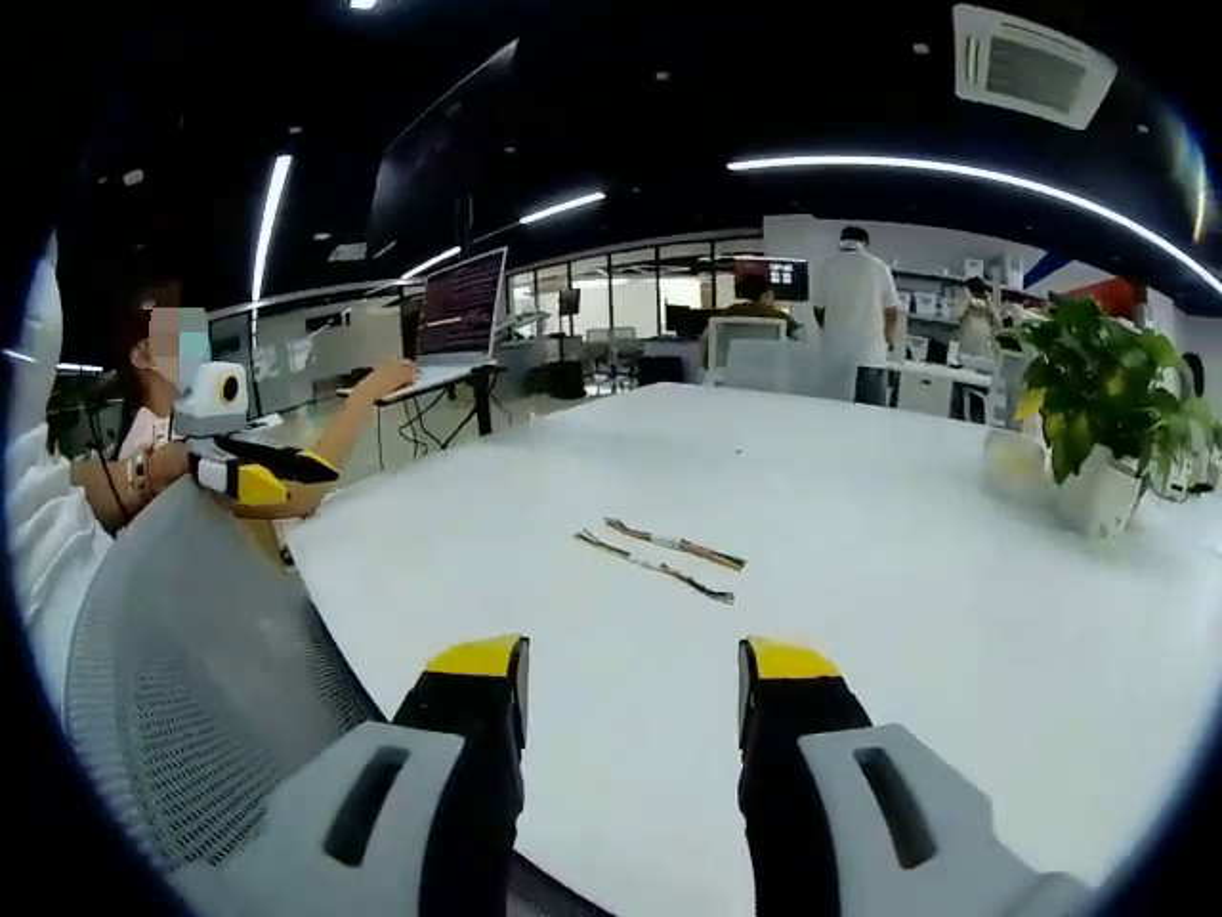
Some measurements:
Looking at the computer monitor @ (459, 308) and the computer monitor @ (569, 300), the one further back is the computer monitor @ (569, 300).
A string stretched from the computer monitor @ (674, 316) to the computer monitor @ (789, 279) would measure two thousand four hundred two millimetres.
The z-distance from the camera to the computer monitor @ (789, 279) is two thousand nine hundred seventy-eight millimetres.
